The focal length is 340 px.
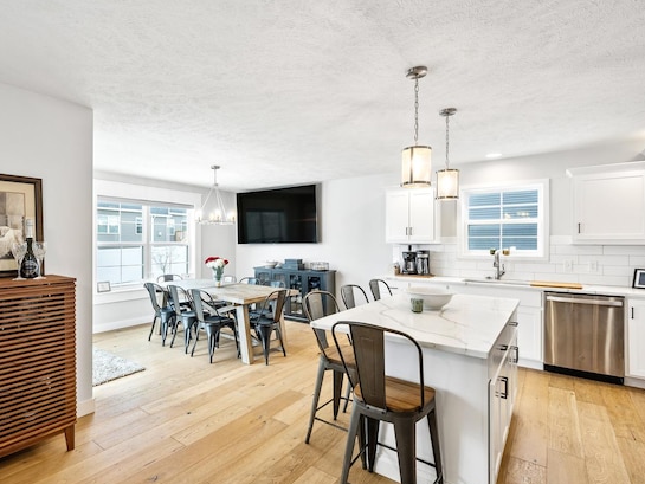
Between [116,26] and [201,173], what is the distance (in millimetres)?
3666

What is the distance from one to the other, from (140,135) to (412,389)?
342cm

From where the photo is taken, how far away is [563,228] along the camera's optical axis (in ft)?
13.0

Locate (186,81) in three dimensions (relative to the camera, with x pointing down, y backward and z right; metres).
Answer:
(-1.07, -2.30, -0.91)

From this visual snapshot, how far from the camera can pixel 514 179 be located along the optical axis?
426 cm

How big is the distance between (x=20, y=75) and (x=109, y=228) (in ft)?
11.8

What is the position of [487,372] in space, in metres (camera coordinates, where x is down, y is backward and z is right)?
(0.65, -1.65, 0.82)

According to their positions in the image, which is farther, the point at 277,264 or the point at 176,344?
the point at 277,264

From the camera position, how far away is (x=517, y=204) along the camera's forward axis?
4.32 metres

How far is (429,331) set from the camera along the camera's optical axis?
6.02 feet

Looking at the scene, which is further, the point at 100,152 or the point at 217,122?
the point at 100,152

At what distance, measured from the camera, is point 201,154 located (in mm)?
4184

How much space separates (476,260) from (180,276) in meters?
4.92

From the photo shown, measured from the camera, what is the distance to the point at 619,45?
179 cm

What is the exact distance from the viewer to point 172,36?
1.79m

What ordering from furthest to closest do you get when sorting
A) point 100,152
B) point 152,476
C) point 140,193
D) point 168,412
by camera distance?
point 140,193, point 100,152, point 168,412, point 152,476

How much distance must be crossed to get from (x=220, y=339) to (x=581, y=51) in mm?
4933

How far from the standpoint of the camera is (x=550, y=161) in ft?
13.2

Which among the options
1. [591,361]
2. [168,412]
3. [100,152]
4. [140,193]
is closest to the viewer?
[168,412]

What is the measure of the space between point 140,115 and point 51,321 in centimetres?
174

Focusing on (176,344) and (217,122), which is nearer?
(217,122)

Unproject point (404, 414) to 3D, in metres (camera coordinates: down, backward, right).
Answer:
(0.81, -1.56, 0.38)

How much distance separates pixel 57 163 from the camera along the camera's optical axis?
261cm
